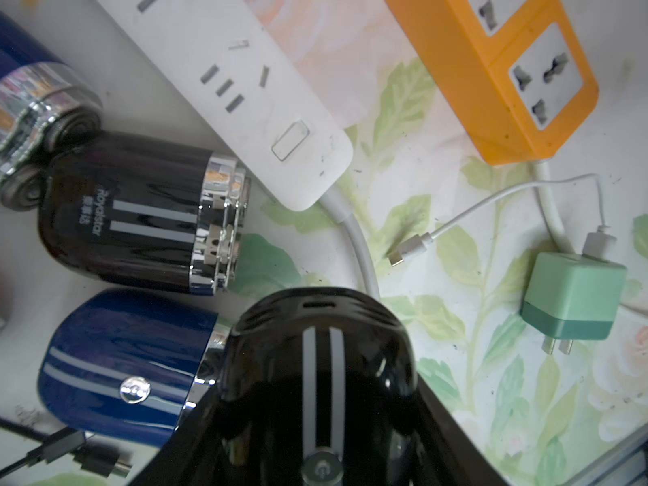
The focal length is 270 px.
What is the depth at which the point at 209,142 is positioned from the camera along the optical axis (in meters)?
0.13

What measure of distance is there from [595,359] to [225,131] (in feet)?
0.99

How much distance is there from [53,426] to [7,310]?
5.7cm

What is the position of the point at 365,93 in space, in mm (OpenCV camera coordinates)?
(21, -73, 141)

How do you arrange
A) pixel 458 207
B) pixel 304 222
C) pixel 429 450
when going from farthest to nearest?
pixel 458 207
pixel 304 222
pixel 429 450

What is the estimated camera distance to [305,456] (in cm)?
6.8

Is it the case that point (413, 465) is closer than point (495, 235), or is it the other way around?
point (413, 465)

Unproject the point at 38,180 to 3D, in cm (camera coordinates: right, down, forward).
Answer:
(-10.1, -2.1, 9.4)

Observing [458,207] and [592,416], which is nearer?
[458,207]

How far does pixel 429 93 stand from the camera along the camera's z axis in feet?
0.49

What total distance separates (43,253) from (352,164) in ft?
0.48

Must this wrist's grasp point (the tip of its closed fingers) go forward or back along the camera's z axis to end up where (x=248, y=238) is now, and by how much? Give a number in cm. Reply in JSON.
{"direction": "forward", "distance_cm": 4.1}

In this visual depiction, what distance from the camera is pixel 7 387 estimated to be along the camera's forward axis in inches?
4.84

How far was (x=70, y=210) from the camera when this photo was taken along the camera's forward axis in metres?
0.09

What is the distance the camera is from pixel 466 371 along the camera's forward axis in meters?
0.19

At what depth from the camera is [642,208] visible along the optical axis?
0.20 metres

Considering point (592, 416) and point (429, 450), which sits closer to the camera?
point (429, 450)

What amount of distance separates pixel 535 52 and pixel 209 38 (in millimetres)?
145

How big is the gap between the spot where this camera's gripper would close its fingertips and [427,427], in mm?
39

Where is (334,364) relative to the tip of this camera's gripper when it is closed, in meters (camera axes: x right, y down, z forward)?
(0.004, -0.019, -0.026)

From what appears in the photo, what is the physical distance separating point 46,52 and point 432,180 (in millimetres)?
173

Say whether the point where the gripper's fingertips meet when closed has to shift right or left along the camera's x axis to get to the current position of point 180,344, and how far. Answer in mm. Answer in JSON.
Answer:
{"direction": "left", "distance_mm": 56}

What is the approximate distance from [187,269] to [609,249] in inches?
9.37

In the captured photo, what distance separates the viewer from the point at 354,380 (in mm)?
70

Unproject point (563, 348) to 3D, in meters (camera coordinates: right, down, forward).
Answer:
(0.175, 0.072, 0.204)

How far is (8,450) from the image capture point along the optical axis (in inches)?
5.02

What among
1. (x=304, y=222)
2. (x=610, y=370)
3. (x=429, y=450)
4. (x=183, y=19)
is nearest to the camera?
(x=429, y=450)
